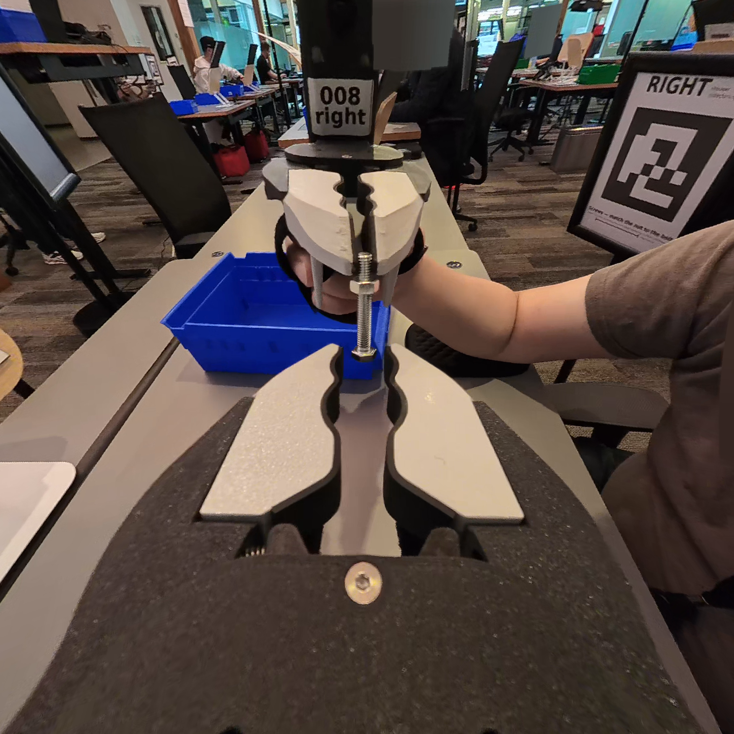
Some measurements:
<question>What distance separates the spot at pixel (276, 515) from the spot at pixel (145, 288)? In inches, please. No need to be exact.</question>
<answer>It comes to 32 in.</answer>
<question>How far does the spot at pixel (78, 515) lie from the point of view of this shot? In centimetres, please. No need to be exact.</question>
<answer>33 cm.</answer>
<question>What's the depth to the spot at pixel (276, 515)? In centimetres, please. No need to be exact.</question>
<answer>Looks like 6 cm.</answer>
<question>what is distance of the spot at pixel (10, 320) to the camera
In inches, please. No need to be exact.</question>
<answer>Roughly 76 in from the viewpoint.</answer>
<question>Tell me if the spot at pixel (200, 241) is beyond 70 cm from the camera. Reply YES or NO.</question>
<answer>YES.</answer>
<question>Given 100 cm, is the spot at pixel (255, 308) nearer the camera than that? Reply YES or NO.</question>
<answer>YES.</answer>
